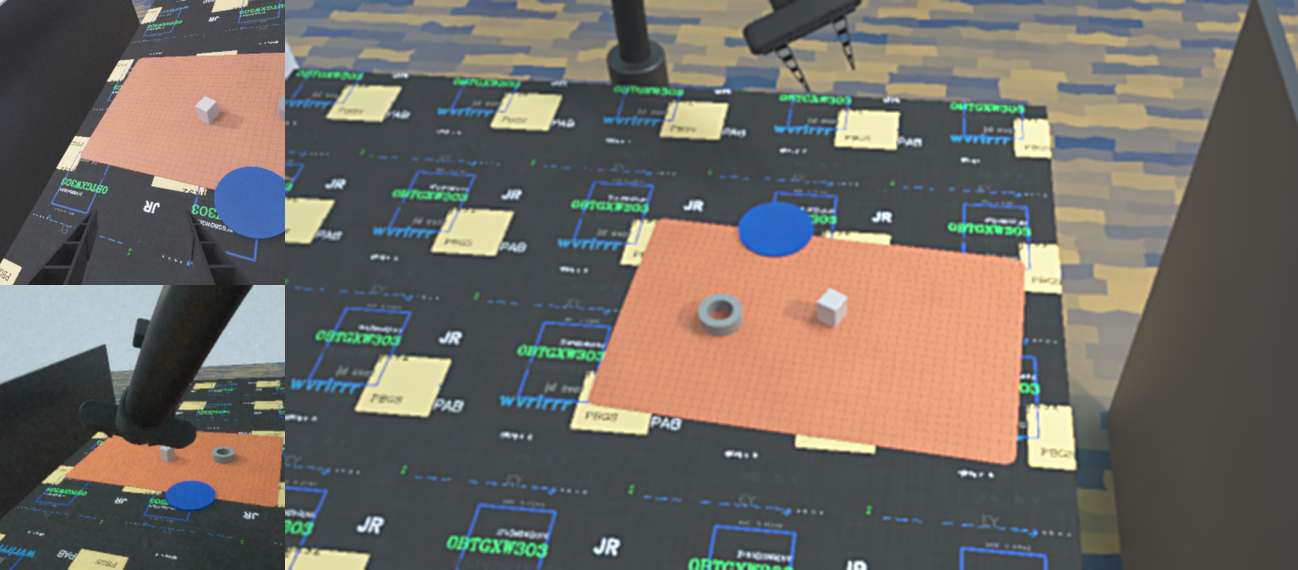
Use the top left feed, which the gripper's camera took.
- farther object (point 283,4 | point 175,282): Point 283,4.
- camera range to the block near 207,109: 37 cm.
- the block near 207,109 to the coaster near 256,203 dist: 16 cm.
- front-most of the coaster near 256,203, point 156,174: The coaster near 256,203.
